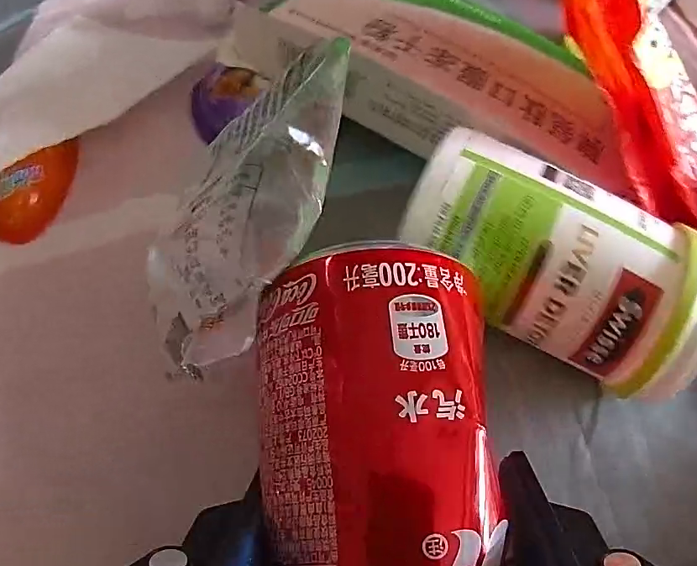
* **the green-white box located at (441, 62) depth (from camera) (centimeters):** 15.6
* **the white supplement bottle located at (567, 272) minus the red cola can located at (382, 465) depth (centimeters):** 3.3
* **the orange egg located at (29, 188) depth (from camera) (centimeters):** 17.2
